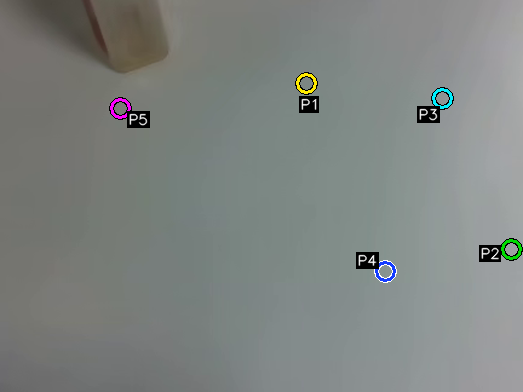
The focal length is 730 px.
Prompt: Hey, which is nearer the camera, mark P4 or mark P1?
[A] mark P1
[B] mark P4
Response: B

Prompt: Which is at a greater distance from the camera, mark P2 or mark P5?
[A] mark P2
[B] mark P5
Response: B

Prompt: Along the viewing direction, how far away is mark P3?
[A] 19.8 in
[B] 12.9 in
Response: A

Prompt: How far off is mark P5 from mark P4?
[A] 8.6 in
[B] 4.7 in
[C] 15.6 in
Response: A

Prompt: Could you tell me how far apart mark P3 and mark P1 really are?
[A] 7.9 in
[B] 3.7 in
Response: B

